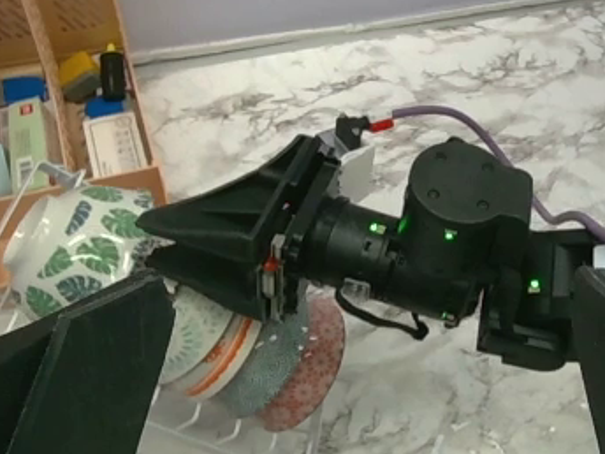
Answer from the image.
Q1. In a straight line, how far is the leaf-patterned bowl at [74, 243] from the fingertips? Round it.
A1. 13 inches

